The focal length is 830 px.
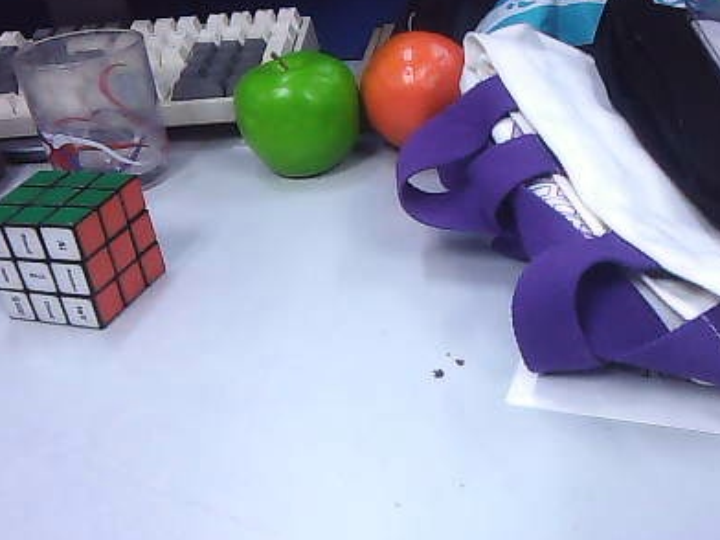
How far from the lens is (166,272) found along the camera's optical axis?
1.513 feet

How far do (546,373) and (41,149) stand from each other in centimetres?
41.7

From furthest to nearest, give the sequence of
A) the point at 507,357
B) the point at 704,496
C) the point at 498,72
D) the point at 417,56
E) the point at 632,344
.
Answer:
the point at 417,56 → the point at 498,72 → the point at 507,357 → the point at 632,344 → the point at 704,496

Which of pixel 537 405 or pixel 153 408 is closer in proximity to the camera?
pixel 537 405

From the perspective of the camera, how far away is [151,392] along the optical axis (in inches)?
14.70

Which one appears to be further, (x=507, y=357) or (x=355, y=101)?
(x=355, y=101)

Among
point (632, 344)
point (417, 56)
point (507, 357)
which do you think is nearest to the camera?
point (632, 344)

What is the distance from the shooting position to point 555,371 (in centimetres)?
34.3

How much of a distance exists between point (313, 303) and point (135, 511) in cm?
13.7

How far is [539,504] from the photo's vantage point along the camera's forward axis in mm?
286

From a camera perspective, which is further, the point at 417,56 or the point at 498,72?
the point at 417,56

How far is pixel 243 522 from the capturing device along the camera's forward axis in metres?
0.301

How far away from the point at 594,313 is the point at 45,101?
36.7 centimetres

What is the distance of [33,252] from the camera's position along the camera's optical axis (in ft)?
1.336

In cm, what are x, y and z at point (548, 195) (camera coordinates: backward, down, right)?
(-35.9, -3.3, 8.2)

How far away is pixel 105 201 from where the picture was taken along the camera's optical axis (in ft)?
1.364

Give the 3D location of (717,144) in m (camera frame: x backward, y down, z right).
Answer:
(-0.368, -0.058, 0.163)

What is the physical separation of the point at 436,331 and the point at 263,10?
391mm

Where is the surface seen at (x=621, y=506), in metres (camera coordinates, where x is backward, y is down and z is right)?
(-0.280, 0.081, 0.090)

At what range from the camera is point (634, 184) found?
37.0 centimetres

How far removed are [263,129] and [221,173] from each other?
62 millimetres

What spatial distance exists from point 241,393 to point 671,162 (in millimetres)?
222

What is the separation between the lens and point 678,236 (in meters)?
0.338
